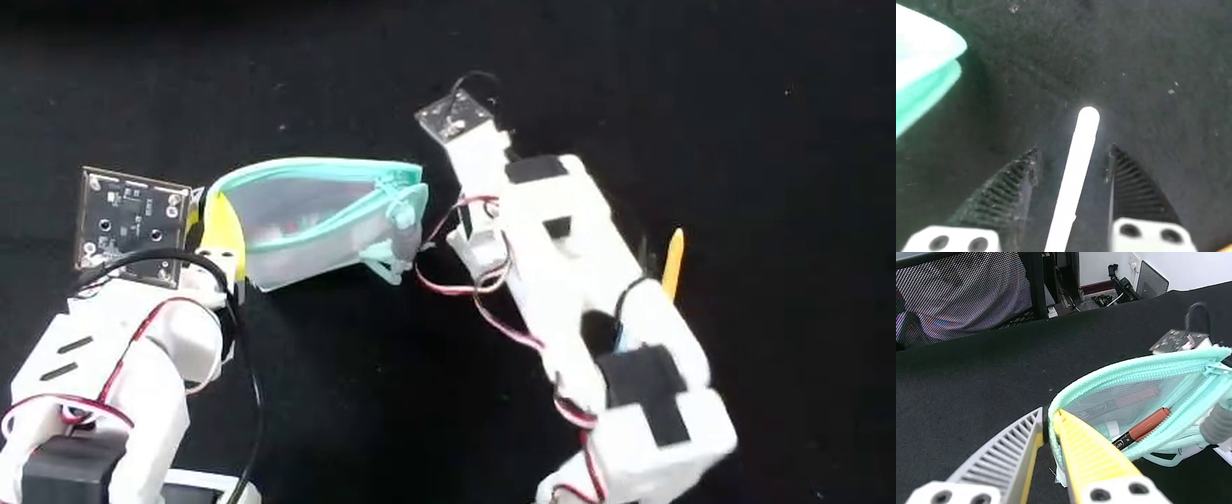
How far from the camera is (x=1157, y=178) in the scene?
145mm

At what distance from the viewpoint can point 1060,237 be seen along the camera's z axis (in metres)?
0.158

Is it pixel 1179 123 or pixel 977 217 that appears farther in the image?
pixel 1179 123

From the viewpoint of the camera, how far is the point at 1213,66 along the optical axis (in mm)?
124

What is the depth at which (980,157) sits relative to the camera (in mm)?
138

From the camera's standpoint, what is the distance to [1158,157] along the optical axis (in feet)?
0.459

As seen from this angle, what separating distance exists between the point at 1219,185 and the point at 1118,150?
0.073 m

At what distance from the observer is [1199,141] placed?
137mm

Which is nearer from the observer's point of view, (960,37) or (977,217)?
(977,217)

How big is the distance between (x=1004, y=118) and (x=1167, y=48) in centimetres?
9.3

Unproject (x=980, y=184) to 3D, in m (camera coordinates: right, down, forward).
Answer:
(-0.053, 0.035, 0.143)

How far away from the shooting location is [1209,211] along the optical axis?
153 millimetres

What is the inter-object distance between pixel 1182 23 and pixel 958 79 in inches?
4.61

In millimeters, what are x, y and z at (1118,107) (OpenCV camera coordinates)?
(27, -10, 130)

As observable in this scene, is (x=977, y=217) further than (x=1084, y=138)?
No

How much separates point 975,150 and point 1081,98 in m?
0.068

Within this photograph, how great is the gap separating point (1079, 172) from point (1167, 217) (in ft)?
0.210

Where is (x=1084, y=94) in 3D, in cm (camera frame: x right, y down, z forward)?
(0.8, -1.7, 12.7)

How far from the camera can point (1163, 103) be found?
0.130 meters

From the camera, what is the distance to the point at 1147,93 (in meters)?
0.128

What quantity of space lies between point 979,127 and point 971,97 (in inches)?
0.66
